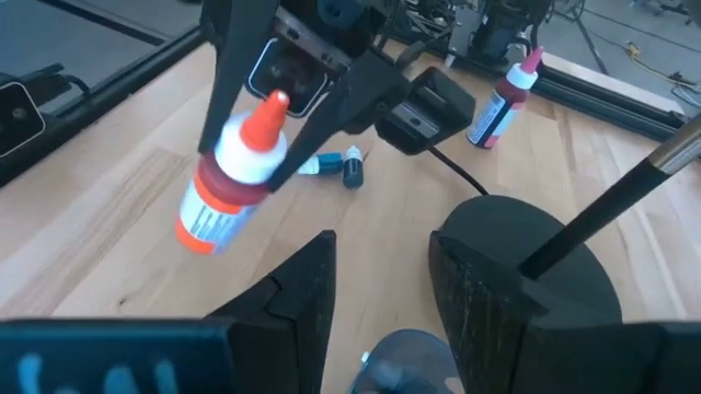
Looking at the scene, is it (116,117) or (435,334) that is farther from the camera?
(116,117)

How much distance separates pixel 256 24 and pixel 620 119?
0.602 metres

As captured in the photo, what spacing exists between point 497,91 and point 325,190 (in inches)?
8.49

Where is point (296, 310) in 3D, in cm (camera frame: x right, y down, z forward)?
(-1.0, 2.0, 6.4)

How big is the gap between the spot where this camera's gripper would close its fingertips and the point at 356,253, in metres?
0.175

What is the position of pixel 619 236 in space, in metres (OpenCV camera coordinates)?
(0.283, 0.043, 0.373)

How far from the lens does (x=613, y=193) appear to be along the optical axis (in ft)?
0.690

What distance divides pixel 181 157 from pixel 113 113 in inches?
3.17

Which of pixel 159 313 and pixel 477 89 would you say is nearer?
pixel 159 313

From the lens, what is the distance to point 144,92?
34.2 cm

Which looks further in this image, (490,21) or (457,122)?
(490,21)

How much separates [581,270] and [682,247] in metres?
0.197

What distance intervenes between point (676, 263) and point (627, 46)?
3878mm

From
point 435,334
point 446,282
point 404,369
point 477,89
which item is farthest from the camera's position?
point 477,89

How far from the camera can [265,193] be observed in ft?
0.523

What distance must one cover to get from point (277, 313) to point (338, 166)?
0.881ft

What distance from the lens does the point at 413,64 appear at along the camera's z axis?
510 millimetres

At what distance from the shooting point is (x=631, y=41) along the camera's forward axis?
3.357 metres

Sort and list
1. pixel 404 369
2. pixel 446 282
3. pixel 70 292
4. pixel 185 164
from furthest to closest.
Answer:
pixel 185 164 > pixel 70 292 > pixel 404 369 > pixel 446 282

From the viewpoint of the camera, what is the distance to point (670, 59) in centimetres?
323.2

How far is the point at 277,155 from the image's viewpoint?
0.493ft

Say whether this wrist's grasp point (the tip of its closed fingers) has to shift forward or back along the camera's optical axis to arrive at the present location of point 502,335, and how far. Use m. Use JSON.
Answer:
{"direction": "back", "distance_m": 0.046}

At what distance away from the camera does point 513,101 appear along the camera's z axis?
1.212 ft

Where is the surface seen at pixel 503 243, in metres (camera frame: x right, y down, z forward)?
(0.124, 0.038, 0.289)

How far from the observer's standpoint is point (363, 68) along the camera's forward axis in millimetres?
163

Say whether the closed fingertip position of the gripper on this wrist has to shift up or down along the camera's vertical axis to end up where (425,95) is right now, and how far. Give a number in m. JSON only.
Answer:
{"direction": "up", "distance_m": 0.076}

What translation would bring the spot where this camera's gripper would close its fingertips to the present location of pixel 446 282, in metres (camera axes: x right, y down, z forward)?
(0.014, 0.003, -0.019)
